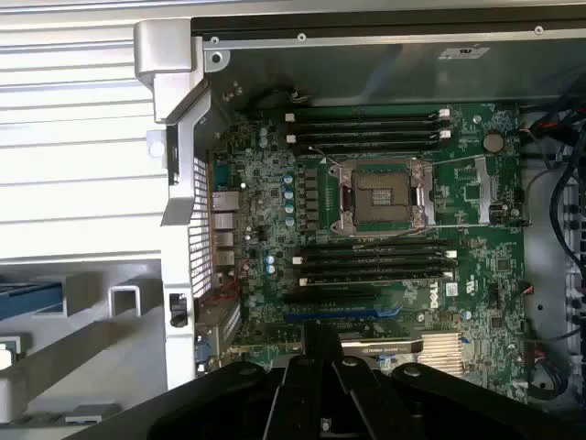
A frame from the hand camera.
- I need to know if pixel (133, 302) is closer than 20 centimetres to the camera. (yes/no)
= no
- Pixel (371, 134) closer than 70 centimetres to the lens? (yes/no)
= yes
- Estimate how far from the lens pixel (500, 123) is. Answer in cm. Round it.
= 36
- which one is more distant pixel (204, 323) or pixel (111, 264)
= pixel (111, 264)
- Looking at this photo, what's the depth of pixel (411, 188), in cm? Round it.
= 36
